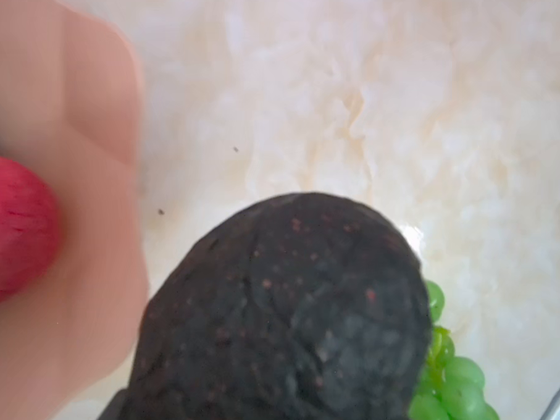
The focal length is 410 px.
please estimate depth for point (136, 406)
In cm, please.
7.6
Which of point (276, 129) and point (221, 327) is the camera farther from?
point (276, 129)
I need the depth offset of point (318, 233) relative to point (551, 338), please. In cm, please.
-19.8
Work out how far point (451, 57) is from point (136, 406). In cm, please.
26.4
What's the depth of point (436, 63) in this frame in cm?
26.4
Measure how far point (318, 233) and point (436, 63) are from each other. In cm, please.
22.7
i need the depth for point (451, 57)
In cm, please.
26.6
